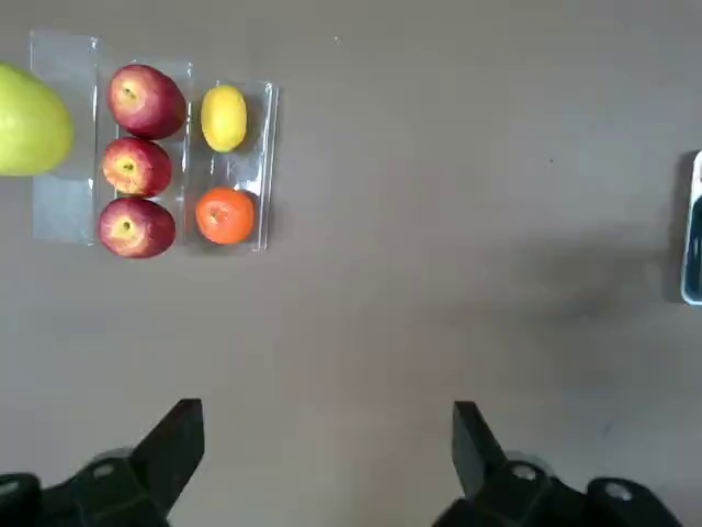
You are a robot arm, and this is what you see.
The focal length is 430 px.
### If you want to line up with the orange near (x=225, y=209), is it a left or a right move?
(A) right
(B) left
(B)

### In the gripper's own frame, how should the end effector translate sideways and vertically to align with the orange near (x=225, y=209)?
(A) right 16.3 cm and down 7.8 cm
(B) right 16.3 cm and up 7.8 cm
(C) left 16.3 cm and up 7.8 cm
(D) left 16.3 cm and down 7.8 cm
(C)

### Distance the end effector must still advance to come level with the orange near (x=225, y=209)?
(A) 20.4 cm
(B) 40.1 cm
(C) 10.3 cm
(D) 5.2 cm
(B)

